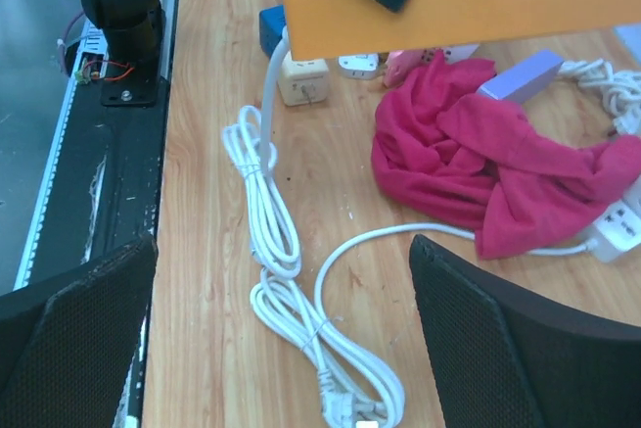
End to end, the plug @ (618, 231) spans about 63 millimetres.
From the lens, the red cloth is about 467 millimetres away.
